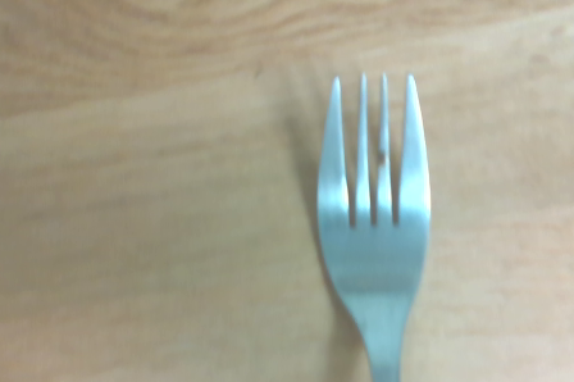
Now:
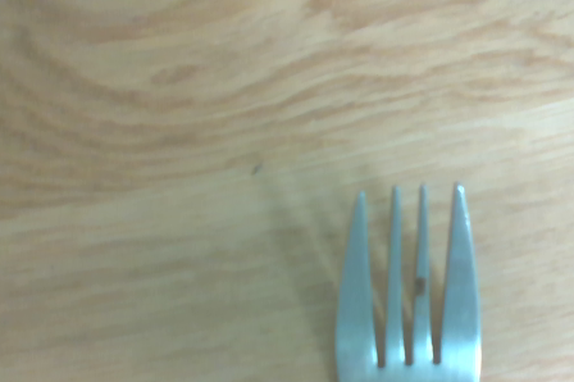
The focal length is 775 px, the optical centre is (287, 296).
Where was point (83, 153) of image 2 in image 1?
[125, 59]
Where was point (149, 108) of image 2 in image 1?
[176, 26]
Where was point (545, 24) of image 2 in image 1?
out of view
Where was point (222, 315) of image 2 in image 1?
[229, 188]
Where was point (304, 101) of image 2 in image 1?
[297, 23]
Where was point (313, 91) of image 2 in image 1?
[304, 15]
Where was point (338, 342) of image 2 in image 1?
[320, 209]
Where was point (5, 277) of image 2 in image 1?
[62, 154]
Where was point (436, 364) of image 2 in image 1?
[395, 226]
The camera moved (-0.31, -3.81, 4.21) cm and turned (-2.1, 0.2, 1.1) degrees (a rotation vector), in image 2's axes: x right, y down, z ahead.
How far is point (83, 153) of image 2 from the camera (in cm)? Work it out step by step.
Match in image 1: (125, 59)
Lens distortion: small
With the camera's turn undone = (125, 59) rotated by (2.1, -0.2, -1.1) degrees = (115, 31)
Disparity in y = 31 - 153 = -122 px
Pixels from centre = 31 - 296 = -265 px
Depth = (focal length * move down - pixels from centre * move ahead) / disparity = (775 * (-3.81) - (-265) * 4.21) / (-122) = (-2952.75 - (-1115.65)) / (-122) = -1837.1 / (-122) = 15.1 cm
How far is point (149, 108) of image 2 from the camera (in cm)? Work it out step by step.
Match in image 1: (176, 26)
Lens distortion: small
With the camera's turn undone = (176, 26) rotated by (2.1, -0.2, -1.1) degrees = (166, -4)
Disparity in y = -4 - 108 = -112 px
Pixels from centre = -4 - 296 = -300 px
Depth = (focal length * move down - pixels from centre * move ahead) / disparity = (775 * (-3.81) - (-300) * 4.21) / (-112) = (-2952.75 - (-1263)) / (-112) = -1689.75 / (-112) = 15.1 cm
